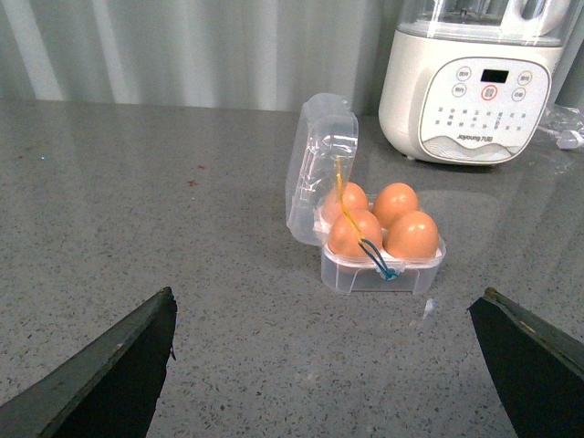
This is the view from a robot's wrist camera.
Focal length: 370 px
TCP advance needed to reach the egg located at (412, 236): 15.6 cm
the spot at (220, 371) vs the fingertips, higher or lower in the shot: lower
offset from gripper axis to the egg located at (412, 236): right by 8.3 cm, then down by 7.6 cm
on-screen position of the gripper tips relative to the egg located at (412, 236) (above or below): below
